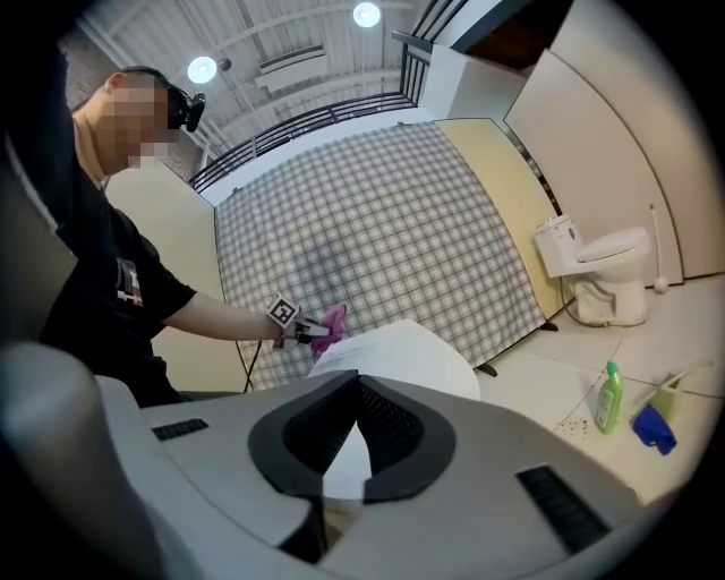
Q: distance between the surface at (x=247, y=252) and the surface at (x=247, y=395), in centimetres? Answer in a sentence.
The vector from the surface at (x=247, y=252) to the surface at (x=247, y=395) has a length of 121.6cm.

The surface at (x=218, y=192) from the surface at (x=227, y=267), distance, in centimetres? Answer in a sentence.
The surface at (x=218, y=192) and the surface at (x=227, y=267) are 210.4cm apart.

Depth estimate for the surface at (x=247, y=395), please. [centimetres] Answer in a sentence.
Looking through the camera, the surface at (x=247, y=395) is about 6.5cm away.

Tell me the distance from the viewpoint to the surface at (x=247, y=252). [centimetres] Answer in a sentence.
The z-distance from the camera to the surface at (x=247, y=252) is 101.8cm.

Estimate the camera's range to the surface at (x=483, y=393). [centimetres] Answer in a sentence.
The estimated depth of the surface at (x=483, y=393) from the camera is 64.7cm.

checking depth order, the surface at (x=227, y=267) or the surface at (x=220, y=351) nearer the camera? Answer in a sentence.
Comparing how far the surface at (x=227, y=267) and the surface at (x=220, y=351) are from the camera, the nearer is the surface at (x=220, y=351).

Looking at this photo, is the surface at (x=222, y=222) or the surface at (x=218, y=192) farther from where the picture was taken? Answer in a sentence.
Between the surface at (x=222, y=222) and the surface at (x=218, y=192), the one lying at greater depth is the surface at (x=218, y=192).

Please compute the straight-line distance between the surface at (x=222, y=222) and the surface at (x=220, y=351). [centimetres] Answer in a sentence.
A string stretched from the surface at (x=222, y=222) to the surface at (x=220, y=351) would measure 96.5cm.

